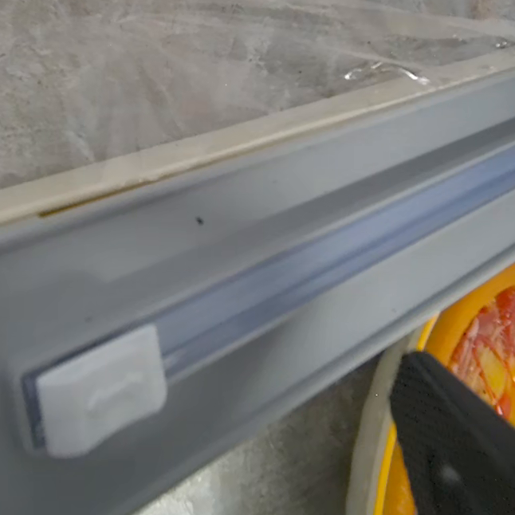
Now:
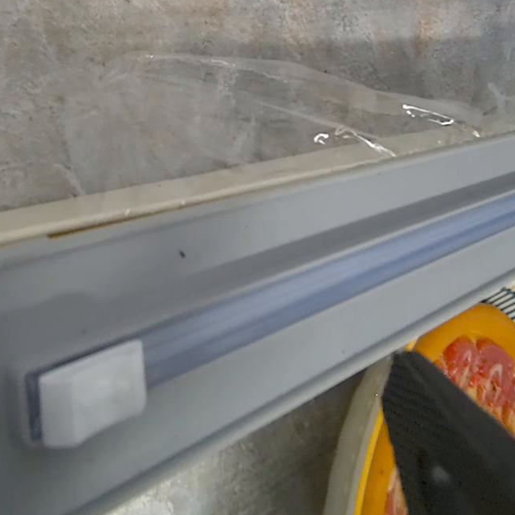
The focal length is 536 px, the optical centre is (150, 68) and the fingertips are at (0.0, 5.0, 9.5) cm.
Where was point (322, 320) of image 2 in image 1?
[361, 283]
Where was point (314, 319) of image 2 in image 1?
[352, 282]
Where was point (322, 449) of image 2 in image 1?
[348, 447]
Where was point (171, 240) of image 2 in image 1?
[186, 206]
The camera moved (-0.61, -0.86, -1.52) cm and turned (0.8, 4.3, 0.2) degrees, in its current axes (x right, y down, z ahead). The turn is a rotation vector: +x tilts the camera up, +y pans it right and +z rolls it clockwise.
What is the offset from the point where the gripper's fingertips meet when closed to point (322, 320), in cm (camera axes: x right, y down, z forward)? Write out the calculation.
Same point in image 1: (361, 283)
Lens distortion: small, but non-square pixels can throw off triangulation
Estimated depth ~ 12.4 cm
Right of the camera ~ 4.0 cm
Down from the camera ~ 5.5 cm
Offset = (right, down, depth) - fingertips = (4.0, 5.5, 12.4) - (0.0, 5.0, 9.5) = (4.0, 0.5, 2.9) cm
Would the fingertips close on that exact spot? no
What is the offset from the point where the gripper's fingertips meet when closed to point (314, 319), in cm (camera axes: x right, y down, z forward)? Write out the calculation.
Same point in image 1: (352, 282)
Lens distortion: small, but non-square pixels can throw off triangulation
Estimated depth ~ 12.3 cm
Right of the camera ~ 3.8 cm
Down from the camera ~ 5.4 cm
Offset = (right, down, depth) - fingertips = (3.8, 5.4, 12.3) - (0.0, 5.0, 9.5) = (3.8, 0.4, 2.8) cm
Would the fingertips close on that exact spot? no
